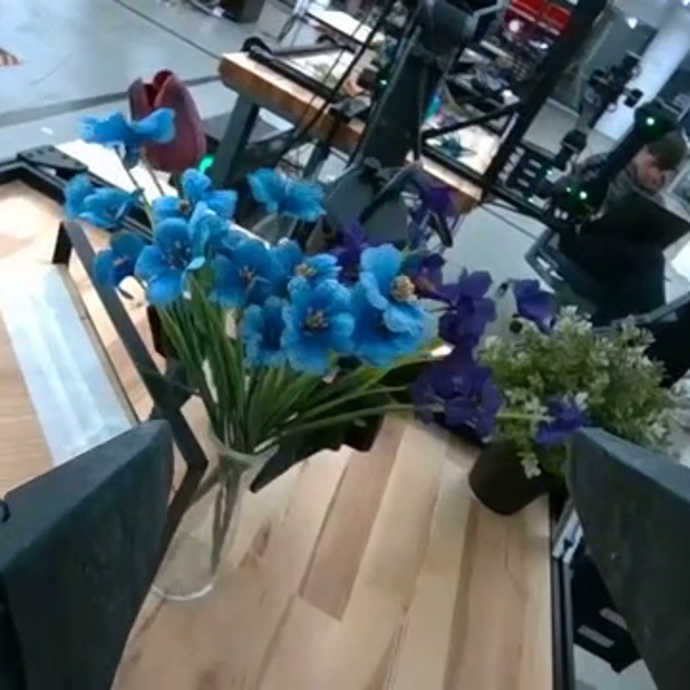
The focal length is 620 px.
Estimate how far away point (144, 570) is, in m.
0.094
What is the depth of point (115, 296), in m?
0.350
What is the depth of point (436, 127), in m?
1.727
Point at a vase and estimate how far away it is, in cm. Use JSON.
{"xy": [505, 487], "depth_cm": 63.4}
